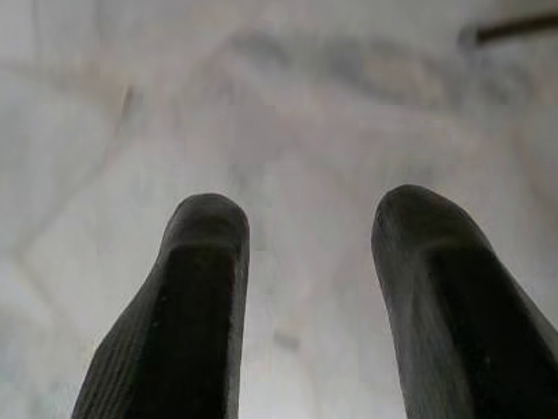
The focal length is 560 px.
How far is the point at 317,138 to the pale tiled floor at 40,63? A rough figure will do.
I get 431 mm.
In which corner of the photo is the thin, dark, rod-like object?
The top right corner.
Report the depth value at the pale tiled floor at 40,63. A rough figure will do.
807 mm, roughly.
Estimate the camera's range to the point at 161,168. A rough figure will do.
Close to 760 mm.
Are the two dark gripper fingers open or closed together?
The gripper fingers are open, with a gap between them.
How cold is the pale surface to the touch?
A photo can't show how cold the surface is, so I can't tell.
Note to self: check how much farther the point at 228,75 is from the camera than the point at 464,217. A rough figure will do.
About 677 mm further away.
